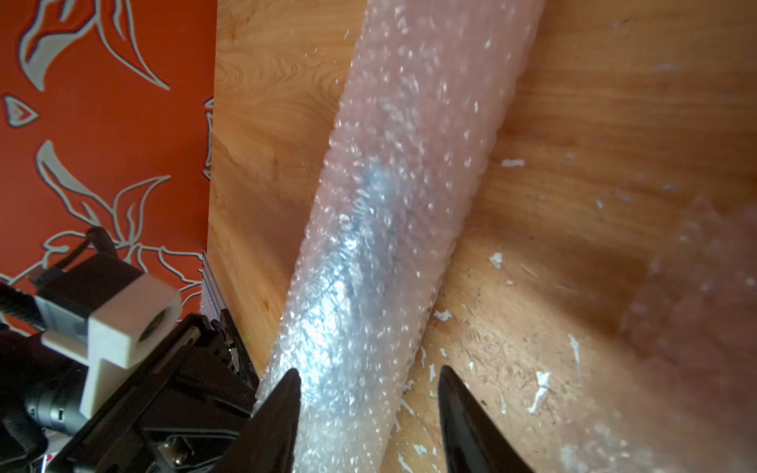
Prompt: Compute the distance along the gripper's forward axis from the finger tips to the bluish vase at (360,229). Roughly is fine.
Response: 5 centimetres

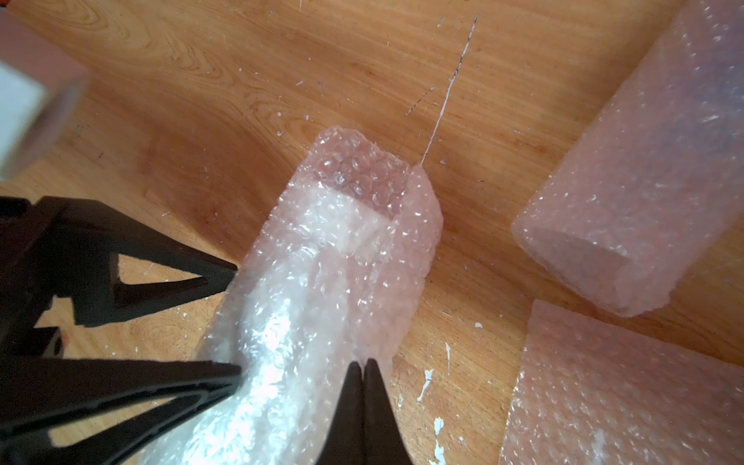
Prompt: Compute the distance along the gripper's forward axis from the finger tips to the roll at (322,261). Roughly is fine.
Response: 5 centimetres

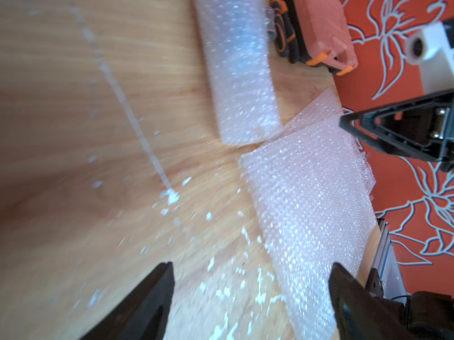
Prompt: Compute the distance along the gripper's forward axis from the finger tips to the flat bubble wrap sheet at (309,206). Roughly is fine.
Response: 20 centimetres

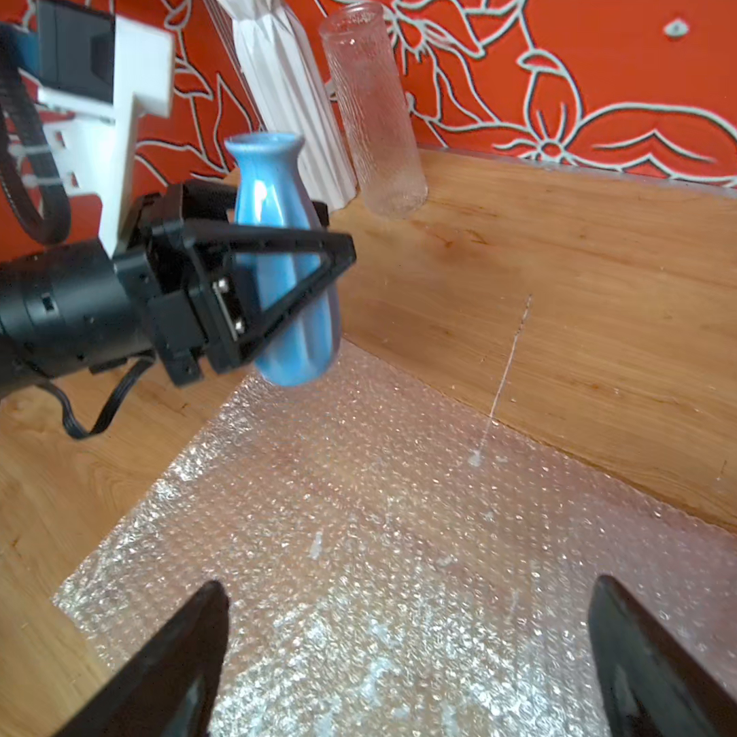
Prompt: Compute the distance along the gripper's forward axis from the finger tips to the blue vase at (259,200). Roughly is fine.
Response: 17 centimetres

